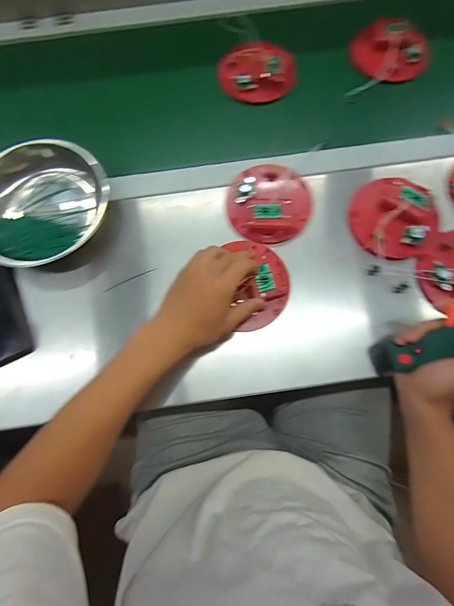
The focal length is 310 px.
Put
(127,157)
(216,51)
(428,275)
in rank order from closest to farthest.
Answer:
(428,275), (216,51), (127,157)

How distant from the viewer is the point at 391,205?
42.2 centimetres

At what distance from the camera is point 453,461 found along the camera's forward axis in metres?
0.34

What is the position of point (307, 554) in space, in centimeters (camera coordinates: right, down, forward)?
(7.6, 23.8, 29.7)

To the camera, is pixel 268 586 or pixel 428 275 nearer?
pixel 268 586

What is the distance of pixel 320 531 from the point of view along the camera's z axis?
1.091ft

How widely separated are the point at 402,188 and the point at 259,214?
0.20 meters

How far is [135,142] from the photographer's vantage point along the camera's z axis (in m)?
0.57

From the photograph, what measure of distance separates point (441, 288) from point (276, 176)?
27.1cm

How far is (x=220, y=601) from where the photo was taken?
22.4cm

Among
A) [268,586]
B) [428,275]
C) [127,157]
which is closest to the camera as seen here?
[268,586]

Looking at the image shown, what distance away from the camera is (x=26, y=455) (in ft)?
1.00

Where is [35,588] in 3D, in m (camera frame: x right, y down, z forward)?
(-0.113, 0.169, 0.185)

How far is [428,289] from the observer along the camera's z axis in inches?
16.30

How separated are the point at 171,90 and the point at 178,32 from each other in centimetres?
7.9

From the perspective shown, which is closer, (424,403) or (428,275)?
(424,403)

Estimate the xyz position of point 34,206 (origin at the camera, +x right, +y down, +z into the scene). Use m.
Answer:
(-0.284, -0.142, 0.462)

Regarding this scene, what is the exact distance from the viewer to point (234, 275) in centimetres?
34.7

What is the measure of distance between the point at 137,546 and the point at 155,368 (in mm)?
244

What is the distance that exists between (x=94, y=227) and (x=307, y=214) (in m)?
0.29

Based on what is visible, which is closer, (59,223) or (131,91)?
(59,223)

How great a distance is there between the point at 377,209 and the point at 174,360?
1.107 feet

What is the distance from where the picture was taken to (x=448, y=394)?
324 millimetres
